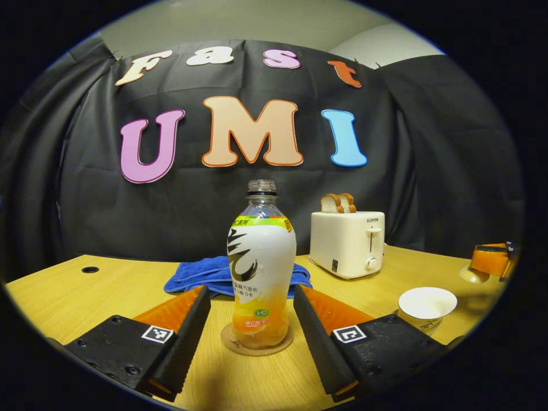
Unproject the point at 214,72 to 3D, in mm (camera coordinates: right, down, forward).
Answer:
(-233, -669, 567)

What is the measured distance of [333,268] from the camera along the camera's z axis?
380 millimetres

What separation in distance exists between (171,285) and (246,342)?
246mm

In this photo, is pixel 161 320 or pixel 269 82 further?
pixel 269 82

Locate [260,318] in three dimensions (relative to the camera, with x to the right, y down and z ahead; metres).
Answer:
(-0.009, 0.123, 0.145)

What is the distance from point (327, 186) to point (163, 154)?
60.9 cm

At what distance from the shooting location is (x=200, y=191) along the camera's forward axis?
0.568 meters

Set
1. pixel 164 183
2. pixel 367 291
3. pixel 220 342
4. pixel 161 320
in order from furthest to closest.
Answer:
pixel 164 183 > pixel 367 291 > pixel 220 342 > pixel 161 320

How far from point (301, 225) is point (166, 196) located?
1.583 feet

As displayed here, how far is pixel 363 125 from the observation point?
67.5 centimetres

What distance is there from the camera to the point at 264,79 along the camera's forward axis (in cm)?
62.5

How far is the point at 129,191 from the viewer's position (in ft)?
1.653

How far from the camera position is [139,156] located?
0.515 metres

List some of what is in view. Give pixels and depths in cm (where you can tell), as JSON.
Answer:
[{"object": "water bottle", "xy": [261, 268]}, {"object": "blue towel", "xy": [213, 274], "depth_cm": 32.0}, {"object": "white teacup", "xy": [427, 306]}, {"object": "wooden desk", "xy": [76, 297]}, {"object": "toaster", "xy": [347, 242], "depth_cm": 34.7}, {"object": "round coaster", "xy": [257, 351]}]

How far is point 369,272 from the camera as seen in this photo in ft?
1.150

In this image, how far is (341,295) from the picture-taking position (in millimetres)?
286

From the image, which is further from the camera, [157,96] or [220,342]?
[157,96]

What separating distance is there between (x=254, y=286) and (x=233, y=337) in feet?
0.418
